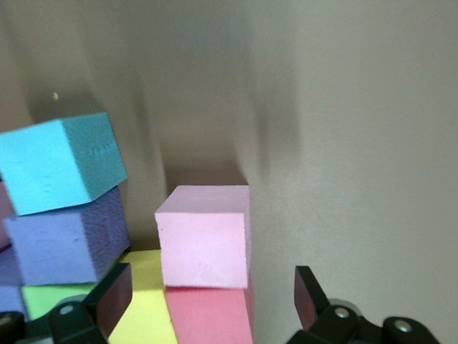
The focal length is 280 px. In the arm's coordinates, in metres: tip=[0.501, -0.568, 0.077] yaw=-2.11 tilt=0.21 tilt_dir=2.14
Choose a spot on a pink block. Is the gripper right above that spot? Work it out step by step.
Pink block: at (205, 236)
Spot straight below the gripper: (219, 256)
Error right in the image ≈ -0.008 m
Error up in the image ≈ 0.015 m
Image right, in the arm's axes = (cos(yaw), sin(yaw)) = (cos(-2.11), sin(-2.11)) = (-0.513, -0.858)
Image up, in the arm's axes = (-sin(yaw), cos(yaw)) = (0.858, -0.513)
Move = error right × image right + error up × image up = -0.008 × (-0.513, -0.858) + 0.015 × (0.858, -0.513) = (0.017, -0.001) m
New position = tip + move = (0.501, -0.568) + (0.017, -0.001) = (0.518, -0.569) m
Length of the move = √(0.017² + (-0.001)²) = 0.017 m
Lined up (within 0.02 m)? 0.017 < 0.02, so yes
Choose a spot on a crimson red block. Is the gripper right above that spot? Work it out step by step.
Crimson red block: at (212, 315)
Spot straight below the gripper: (219, 256)
Error right in the image ≈ -0.007 m
Error up in the image ≈ -0.053 m
Image right, in the arm's axes = (cos(yaw), sin(yaw)) = (cos(-2.11), sin(-2.11)) = (-0.513, -0.858)
Image up, in the arm's axes = (-sin(yaw), cos(yaw)) = (0.858, -0.513)
Move = error right × image right + error up × image up = -0.007 × (-0.513, -0.858) + (-0.053) × (0.858, -0.513) = (-0.042, 0.033) m
New position = tip + move = (0.501, -0.568) + (-0.042, 0.033) = (0.459, -0.535) m
Length of the move = √((-0.042)² + 0.033²) = 0.053 m
Lined up (within 0.02 m)? 0.053 ≥ 0.02, so no
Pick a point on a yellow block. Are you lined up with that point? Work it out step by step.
Yellow block: at (148, 304)
Spot straight below the gripper: (219, 256)
Error right in the image ≈ -0.057 m
Error up in the image ≈ -0.047 m
Image right, in the arm's axes = (cos(yaw), sin(yaw)) = (cos(-2.11), sin(-2.11)) = (-0.513, -0.858)
Image up, in the arm's axes = (-sin(yaw), cos(yaw)) = (0.858, -0.513)
Move = error right × image right + error up × image up = -0.057 × (-0.513, -0.858) + (-0.047) × (0.858, -0.513) = (-0.011, 0.073) m
New position = tip + move = (0.501, -0.568) + (-0.011, 0.073) = (0.490, -0.495) m
Length of the move = √((-0.011)² + 0.073²) = 0.074 m
Lined up (within 0.02 m)? 0.074 ≥ 0.02, so no
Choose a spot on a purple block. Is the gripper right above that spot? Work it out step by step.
Purple block: at (68, 236)
Spot straight below the gripper: (219, 256)
Error right in the image ≈ -0.111 m
Error up in the image ≈ 0.009 m
Image right, in the arm's axes = (cos(yaw), sin(yaw)) = (cos(-2.11), sin(-2.11)) = (-0.513, -0.858)
Image up, in the arm's axes = (-sin(yaw), cos(yaw)) = (0.858, -0.513)
Move = error right × image right + error up × image up = -0.111 × (-0.513, -0.858) + 0.009 × (0.858, -0.513) = (0.065, 0.091) m
New position = tip + move = (0.501, -0.568) + (0.065, 0.091) = (0.566, -0.477) m
Length of the move = √(0.065² + 0.091²) = 0.112 m
Lined up (within 0.02 m)? 0.112 ≥ 0.02, so no
